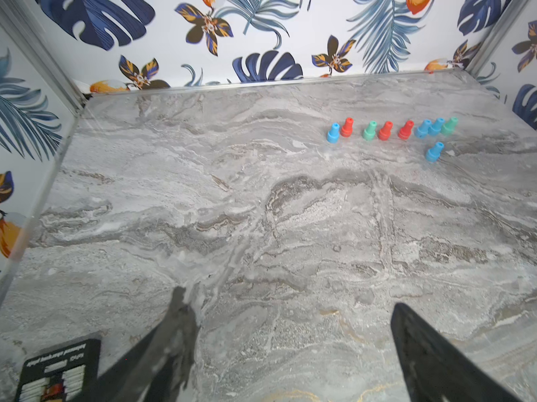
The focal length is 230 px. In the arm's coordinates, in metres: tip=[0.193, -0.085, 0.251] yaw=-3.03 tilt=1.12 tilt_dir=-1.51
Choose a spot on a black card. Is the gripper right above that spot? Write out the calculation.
Black card: pixel (60, 369)
Going straight down, the gripper lands at: (276, 353)
Gap right in the image ≈ -0.241 m
Gap up in the image ≈ -0.015 m
Image right, in the arm's axes = (cos(yaw), sin(yaw)) = (cos(-3.03), sin(-3.03)) = (-0.994, -0.111)
Image up, in the arm's axes = (-sin(yaw), cos(yaw)) = (0.111, -0.994)
Move = gap right · image right + gap up · image up = -0.241 · (-0.994, -0.111) + (-0.015) · (0.111, -0.994) = (0.238, 0.042) m
Goal = tip + move = (0.193, -0.085) + (0.238, 0.042) = (0.431, -0.043) m
Length of the move = √(0.238² + 0.042²) = 0.242 m
Lined up (within 0.02 m)? 0.242 ≥ 0.02, so no
